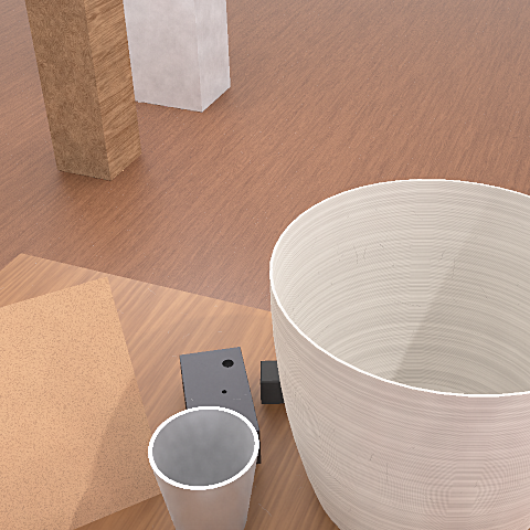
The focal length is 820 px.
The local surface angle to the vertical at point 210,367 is 90°.
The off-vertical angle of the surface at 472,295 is 8°.
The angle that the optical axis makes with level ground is 35°.
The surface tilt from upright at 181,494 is 8°.
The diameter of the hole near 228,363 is 1.1 cm.
